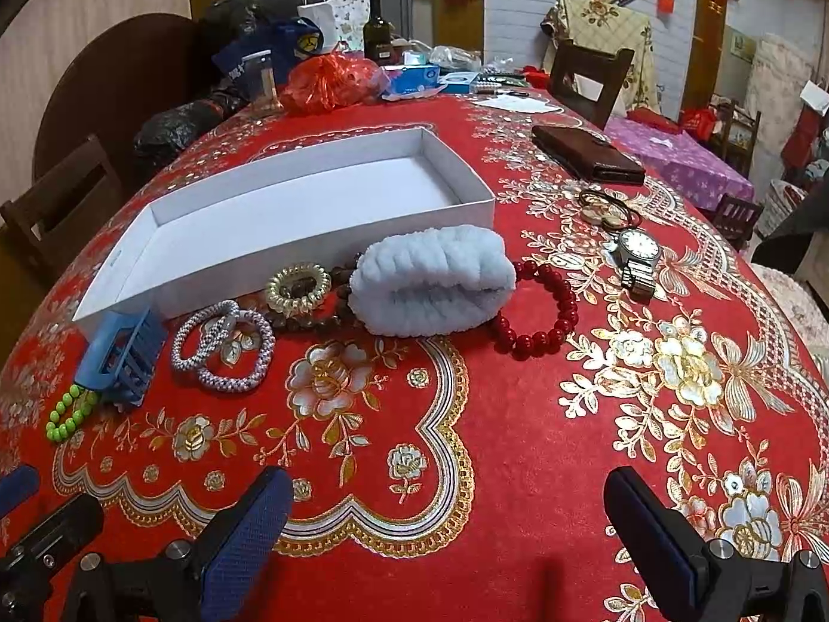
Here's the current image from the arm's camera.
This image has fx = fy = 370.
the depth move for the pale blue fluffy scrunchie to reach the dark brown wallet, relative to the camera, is farther
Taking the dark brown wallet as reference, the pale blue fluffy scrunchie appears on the left side in the photo.
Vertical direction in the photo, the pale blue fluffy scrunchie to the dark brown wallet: up.
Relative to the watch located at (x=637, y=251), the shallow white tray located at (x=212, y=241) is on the left in the image.
